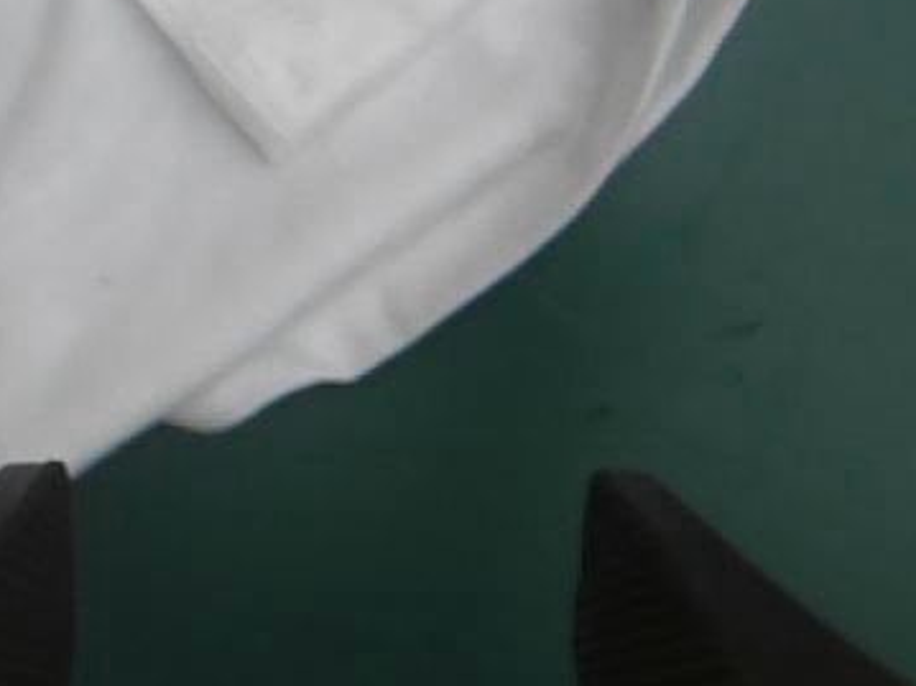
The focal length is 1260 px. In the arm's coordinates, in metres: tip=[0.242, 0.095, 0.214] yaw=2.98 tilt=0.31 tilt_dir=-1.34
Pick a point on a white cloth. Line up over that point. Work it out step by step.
White cloth: at (62, 57)
Going straight down, the gripper lands at: (397, 334)
Error right in the picture ≈ -0.072 m
Error up in the picture ≈ 0.055 m
Picture right, in the arm's axes = (cos(yaw), sin(yaw)) = (cos(2.98), sin(2.98)) = (-0.987, 0.161)
Picture up, in the arm's axes = (-sin(yaw), cos(yaw)) = (-0.161, -0.987)
Move = error right × picture right + error up × picture up = -0.072 × (-0.987, 0.161) + 0.055 × (-0.161, -0.987) = (0.062, -0.066) m
New position = tip + move = (0.242, 0.095) + (0.062, -0.066) = (0.304, 0.029) m
Length of the move = √(0.062² + (-0.066)²) = 0.091 m
Lined up already (within 0.02 m)? 0.091 ≥ 0.02, so no
